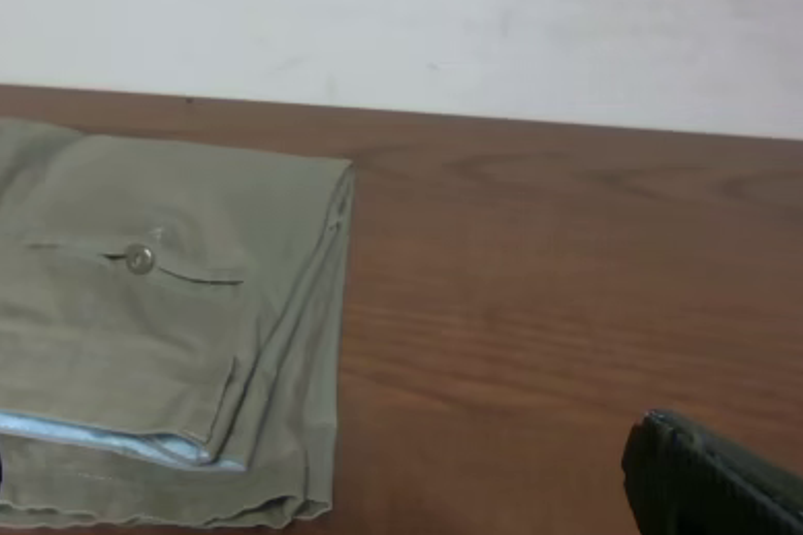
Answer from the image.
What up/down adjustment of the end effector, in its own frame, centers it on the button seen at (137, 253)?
Shift 11.1 cm down.
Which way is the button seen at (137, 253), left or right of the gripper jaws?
Going by the photo, left.
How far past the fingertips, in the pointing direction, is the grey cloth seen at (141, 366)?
Around 16.9 cm to go.
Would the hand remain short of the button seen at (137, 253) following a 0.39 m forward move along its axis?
nope
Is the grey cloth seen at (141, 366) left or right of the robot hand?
Should be left.
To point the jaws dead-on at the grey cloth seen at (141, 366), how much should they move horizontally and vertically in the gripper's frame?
Move 7.8 cm left and 12.3 cm down.
